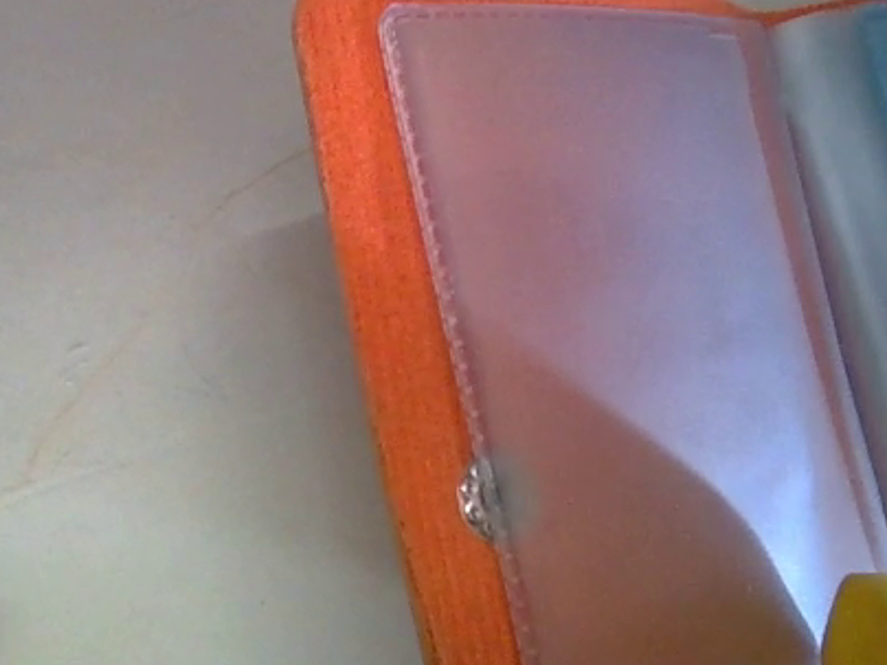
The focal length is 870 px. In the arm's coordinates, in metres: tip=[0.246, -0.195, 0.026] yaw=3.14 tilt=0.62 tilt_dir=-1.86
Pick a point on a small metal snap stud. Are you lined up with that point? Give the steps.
Small metal snap stud: at (479, 494)
Spot straight below the gripper: (395, 622)
Gap right in the picture ≈ 0.005 m
Gap up in the picture ≈ 0.015 m
Picture right, in the arm's axes = (cos(yaw), sin(yaw)) = (cos(3.14), sin(3.14)) = (-1.000, 0.002)
Picture up, in the arm's axes = (-sin(yaw), cos(yaw)) = (-0.002, -1.000)
Move = gap right × picture right + gap up × picture up = 0.005 × (-1.000, 0.002) + 0.015 × (-0.002, -1.000) = (-0.005, -0.015) m
Target = tip + move = (0.246, -0.195) + (-0.005, -0.015) = (0.241, -0.210) m
Length of the move = √((-0.005)² + (-0.015)²) = 0.016 m
Lined up (within 0.02 m)? 0.016 < 0.02, so yes
